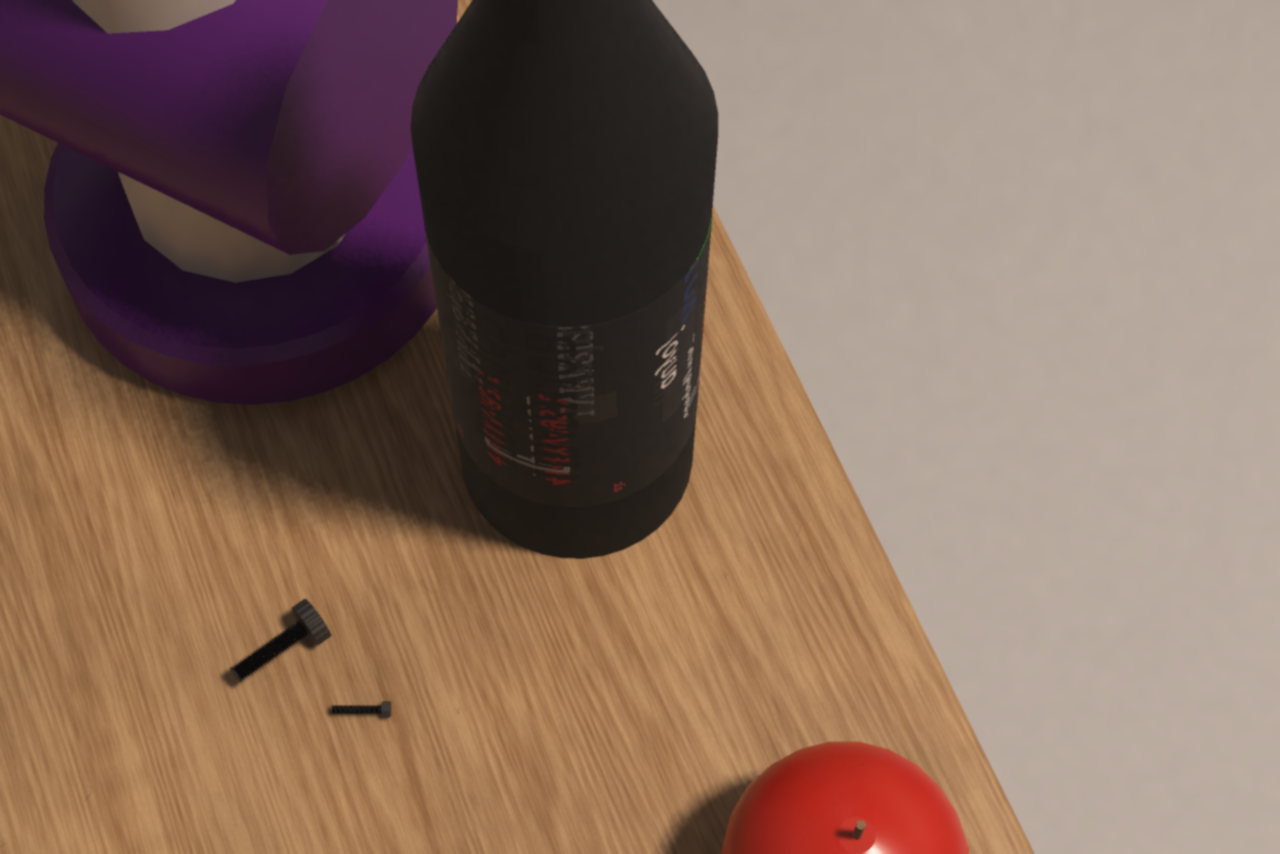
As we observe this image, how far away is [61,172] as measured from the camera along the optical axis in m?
0.68

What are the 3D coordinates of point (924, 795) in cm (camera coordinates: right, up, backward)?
(7.8, -10.1, -56.4)

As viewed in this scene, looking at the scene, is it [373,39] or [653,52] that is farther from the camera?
[373,39]

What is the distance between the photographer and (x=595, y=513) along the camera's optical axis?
2.053 feet

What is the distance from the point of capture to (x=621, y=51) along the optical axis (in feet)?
1.51

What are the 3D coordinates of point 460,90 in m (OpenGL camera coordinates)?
(-0.042, 0.078, -0.476)

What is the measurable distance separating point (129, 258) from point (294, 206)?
4.25 inches

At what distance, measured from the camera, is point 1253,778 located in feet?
4.94

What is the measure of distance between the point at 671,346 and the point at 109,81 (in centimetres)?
16.9

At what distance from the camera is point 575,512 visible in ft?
2.05

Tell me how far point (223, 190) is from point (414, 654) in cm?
16.1

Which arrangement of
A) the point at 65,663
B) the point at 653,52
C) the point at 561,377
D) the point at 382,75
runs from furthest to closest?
the point at 65,663 > the point at 382,75 > the point at 561,377 > the point at 653,52

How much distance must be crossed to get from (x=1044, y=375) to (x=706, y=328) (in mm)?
1008

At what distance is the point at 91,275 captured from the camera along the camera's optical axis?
25.98 inches

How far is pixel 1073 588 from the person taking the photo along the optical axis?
1572mm

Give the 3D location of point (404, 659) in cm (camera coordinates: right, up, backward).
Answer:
(-7.3, -7.2, -64.0)

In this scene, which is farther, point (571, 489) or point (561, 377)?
point (571, 489)

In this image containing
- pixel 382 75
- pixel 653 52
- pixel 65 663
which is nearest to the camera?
pixel 653 52

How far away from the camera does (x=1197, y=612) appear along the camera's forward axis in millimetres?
1564

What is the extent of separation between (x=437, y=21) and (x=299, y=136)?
0.245ft

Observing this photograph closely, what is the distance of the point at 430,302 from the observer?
0.68 m

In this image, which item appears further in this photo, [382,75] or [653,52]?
[382,75]

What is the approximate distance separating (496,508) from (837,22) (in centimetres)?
124.9
